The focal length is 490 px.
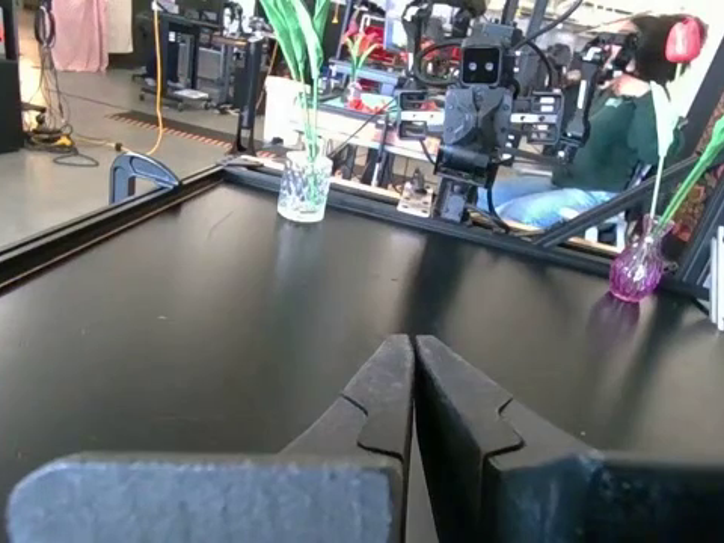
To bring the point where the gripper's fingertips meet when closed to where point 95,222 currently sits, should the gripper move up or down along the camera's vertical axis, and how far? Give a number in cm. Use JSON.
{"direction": "up", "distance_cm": 7.0}

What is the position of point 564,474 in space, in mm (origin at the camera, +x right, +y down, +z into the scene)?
(18, 18, 42)

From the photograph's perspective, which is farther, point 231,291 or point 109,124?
point 109,124

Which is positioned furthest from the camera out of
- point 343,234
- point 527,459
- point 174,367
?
point 343,234

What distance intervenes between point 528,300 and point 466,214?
0.218 meters

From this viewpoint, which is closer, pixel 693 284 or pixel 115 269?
pixel 115 269

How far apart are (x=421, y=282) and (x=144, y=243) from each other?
30.0 centimetres

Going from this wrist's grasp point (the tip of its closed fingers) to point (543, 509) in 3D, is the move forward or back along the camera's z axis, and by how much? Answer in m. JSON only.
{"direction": "back", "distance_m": 0.064}

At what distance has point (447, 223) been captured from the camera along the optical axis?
2.412 ft

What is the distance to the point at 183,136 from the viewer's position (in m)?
4.402

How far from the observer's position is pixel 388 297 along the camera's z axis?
0.505 metres

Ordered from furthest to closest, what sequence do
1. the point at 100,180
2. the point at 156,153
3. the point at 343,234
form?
the point at 156,153 > the point at 100,180 > the point at 343,234

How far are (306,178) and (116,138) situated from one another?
3.974m

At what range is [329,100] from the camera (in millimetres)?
2010

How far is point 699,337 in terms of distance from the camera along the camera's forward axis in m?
0.569

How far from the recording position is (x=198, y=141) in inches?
173.19

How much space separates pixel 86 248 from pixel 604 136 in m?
1.923

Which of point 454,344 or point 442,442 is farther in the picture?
point 454,344

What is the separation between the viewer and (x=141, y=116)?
473.2 centimetres

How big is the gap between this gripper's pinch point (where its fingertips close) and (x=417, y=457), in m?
0.224

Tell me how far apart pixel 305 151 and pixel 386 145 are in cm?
110.4

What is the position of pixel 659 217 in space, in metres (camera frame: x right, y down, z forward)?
(0.379, -0.068, 0.611)

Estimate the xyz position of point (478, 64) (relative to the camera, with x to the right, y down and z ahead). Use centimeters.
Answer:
(13.3, -23.5, 55.1)

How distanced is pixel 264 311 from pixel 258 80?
4.324m

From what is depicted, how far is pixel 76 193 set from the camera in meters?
2.882

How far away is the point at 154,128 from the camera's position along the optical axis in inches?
176.78

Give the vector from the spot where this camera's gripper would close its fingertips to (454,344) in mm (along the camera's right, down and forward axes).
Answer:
(72, 47, 334)
